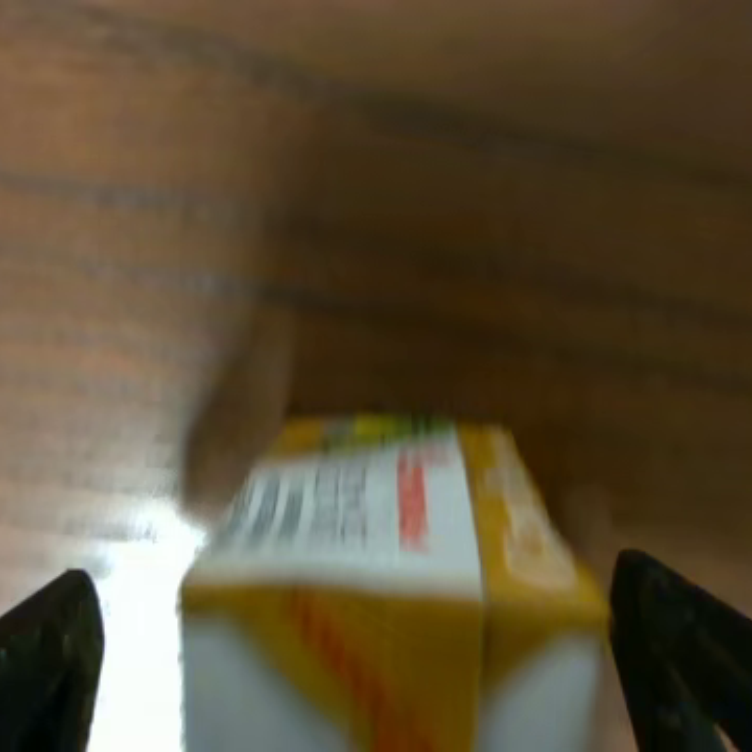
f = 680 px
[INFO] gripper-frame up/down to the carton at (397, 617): Up: 1.1in
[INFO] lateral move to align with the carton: Right: 0.2in
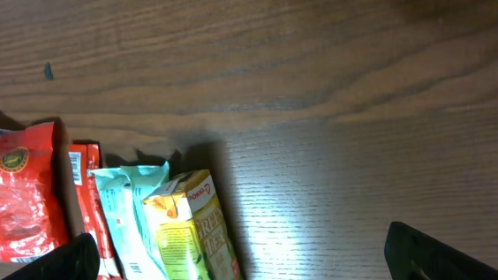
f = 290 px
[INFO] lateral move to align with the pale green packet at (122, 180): Left: 4.0in
